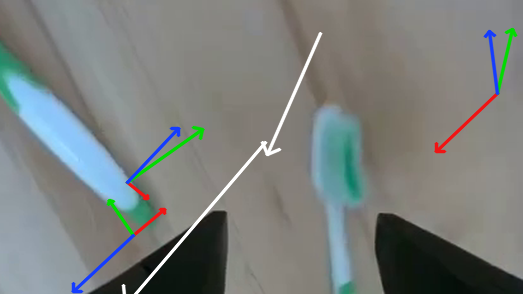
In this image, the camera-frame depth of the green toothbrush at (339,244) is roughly 6 in.
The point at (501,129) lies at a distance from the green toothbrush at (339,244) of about 3 in.
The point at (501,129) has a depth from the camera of 5 in.
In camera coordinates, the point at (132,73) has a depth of 6 in.
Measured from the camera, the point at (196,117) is 6 in away.
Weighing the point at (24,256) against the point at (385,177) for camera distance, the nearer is the point at (385,177).
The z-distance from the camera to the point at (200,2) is 5 in.
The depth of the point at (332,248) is 6 in.
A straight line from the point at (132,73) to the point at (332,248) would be 4 in long.
